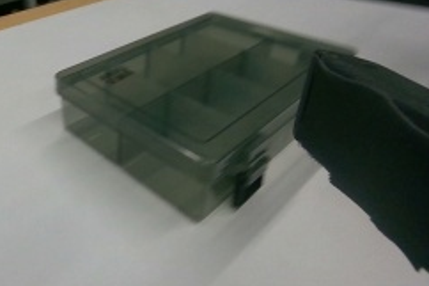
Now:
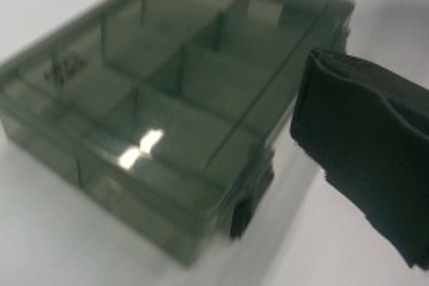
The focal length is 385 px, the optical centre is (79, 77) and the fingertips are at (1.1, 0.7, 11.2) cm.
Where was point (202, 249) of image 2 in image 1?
[209, 209]
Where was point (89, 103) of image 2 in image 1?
[132, 97]
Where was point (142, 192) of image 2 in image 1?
[165, 152]
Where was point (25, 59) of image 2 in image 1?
[87, 67]
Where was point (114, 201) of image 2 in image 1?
[144, 173]
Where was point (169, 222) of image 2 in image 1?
[180, 172]
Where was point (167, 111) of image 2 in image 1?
[190, 107]
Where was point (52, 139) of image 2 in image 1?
[101, 118]
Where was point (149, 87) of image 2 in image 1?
[179, 92]
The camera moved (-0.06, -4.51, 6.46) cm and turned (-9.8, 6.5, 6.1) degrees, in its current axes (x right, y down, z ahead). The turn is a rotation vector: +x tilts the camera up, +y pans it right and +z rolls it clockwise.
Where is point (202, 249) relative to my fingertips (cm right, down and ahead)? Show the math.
In image 1: (209, 209)
Lens distortion: small
With the camera's turn undone = (209, 209) rotated by (9.8, -6.5, -6.1) degrees = (167, 125)
Disparity in y = 125 - 249 = -124 px
Pixels from centre = 125 - 77 = 48 px
Depth = (focal length * move down - pixels from centre * move ahead) / disparity = (385 * (-4.51) - 48 * 6.46) / (-124) = (-1736.35 - 310.08) / (-124) = -2046.43 / (-124) = 16.5 cm
Right of the camera = (x - centre x) * depth / focal length = (202 - 79) * 16.5 / 385 = 5.3 cm
Down from the camera = (y - centre y) * depth / focal length = (249 - 77) * 16.5 / 385 = 7.4 cm
From the fingertips = (right, down, depth) - fingertips = (5.3, 7.4, 16.5) - (1.1, 0.7, 11.2) = (4.2, 6.7, 5.3) cm
Would closing now pinch that exact spot? no
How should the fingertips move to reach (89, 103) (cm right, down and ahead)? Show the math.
In image 1: (132, 97)
Lens distortion: small
With the camera's turn undone = (132, 97) rotated by (9.8, -6.5, -6.1) degrees = (86, 28)
Disparity in y = 28 - 103 = -75 px
Pixels from centre = 28 - 77 = -49 px
Depth = (focal length * move down - pixels from centre * move ahead) / disparity = (385 * (-4.51) - (-49) * 6.46) / (-75) = (-1736.35 - (-316.54)) / (-75) = -1419.81 / (-75) = 18.9 cm
Right of the camera = (x - centre x) * depth / focal length = (89 - 79) * 18.9 / 385 = 0.5 cm
Down from the camera = (y - centre y) * depth / focal length = (103 - 77) * 18.9 / 385 = 1.3 cm
From the fingertips = (right, down, depth) - fingertips = (0.5, 1.3, 18.9) - (1.1, 0.7, 11.2) = (-0.6, 0.6, 7.7) cm
Would closing now pinch that exact spot? no
